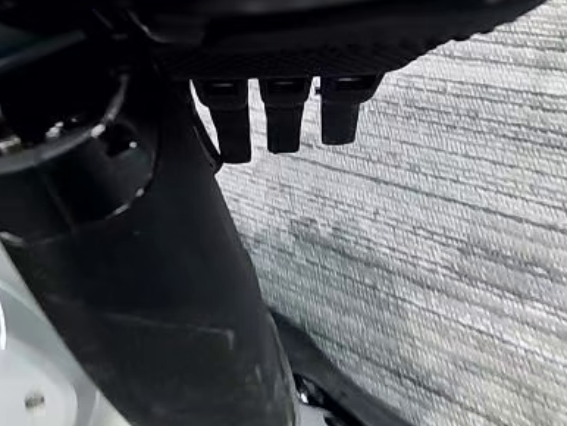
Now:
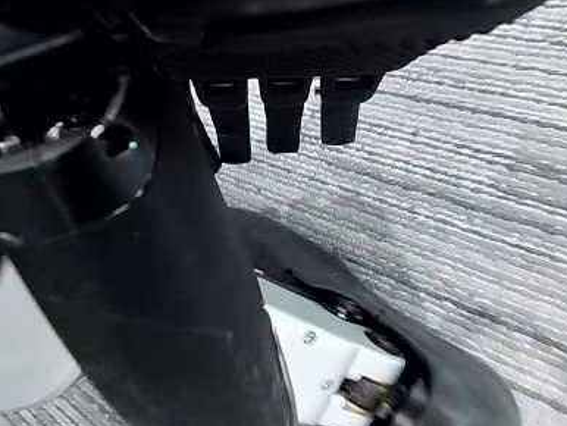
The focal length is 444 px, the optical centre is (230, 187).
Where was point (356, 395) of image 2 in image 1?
out of view
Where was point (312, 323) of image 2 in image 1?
hidden
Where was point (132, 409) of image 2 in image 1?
on the gripper
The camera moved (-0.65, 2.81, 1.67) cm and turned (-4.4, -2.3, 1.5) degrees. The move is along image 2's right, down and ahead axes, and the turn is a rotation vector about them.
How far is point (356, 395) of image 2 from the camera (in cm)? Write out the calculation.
Same point in image 1: out of view, so can't triangulate
Depth ≈ 19.4 cm
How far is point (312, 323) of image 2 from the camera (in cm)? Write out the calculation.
Same point in image 1: hidden, so can't triangulate
Depth ≈ 17.4 cm
